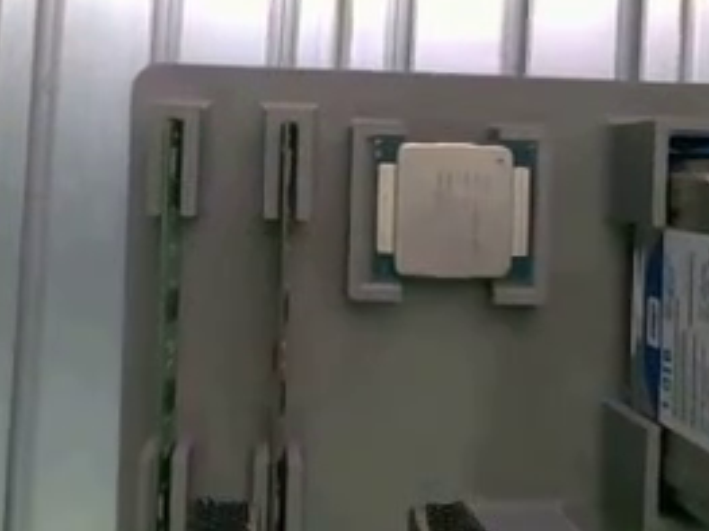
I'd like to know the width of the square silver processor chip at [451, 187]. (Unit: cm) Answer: 3.8 cm.
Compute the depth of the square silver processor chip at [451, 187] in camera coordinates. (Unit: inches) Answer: 13.4 in.
